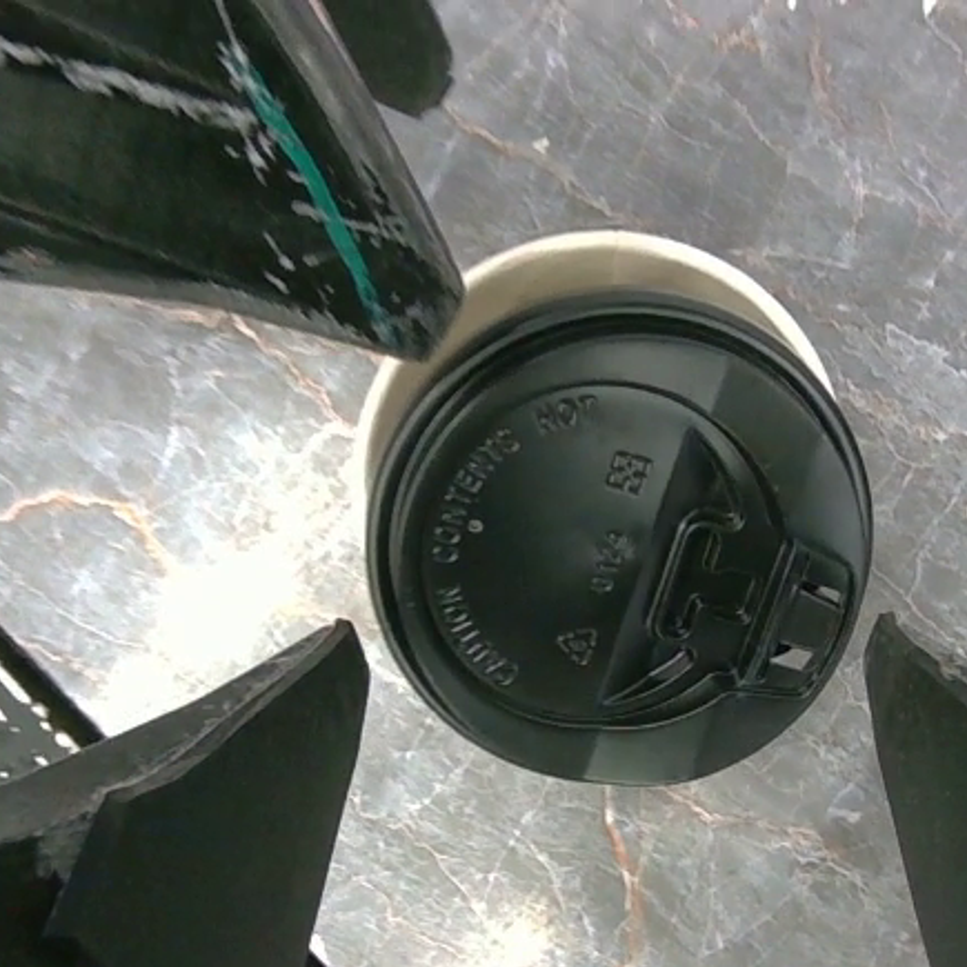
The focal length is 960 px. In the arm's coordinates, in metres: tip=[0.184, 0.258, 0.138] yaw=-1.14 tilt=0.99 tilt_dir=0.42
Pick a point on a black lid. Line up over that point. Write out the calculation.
Black lid: at (619, 527)
Where the gripper would land: (613, 643)
Gap right in the picture ≈ 0.000 m
Gap up in the picture ≈ 0.020 m
Picture right, in the arm's axes = (cos(yaw), sin(yaw)) = (cos(-1.14), sin(-1.14)) = (0.418, -0.909)
Picture up, in the arm's axes = (-sin(yaw), cos(yaw)) = (0.909, 0.418)
Move = gap right × picture right + gap up × picture up = 0.000 × (0.418, -0.909) + 0.020 × (0.909, 0.418) = (0.018, 0.008) m
New position = tip + move = (0.184, 0.258) + (0.018, 0.008) = (0.202, 0.266) m
Distance to move = √(0.018² + 0.008²) = 0.01970 m
Lined up to begin with (within 0.02 m)? 0.01970 < 0.02, so yes
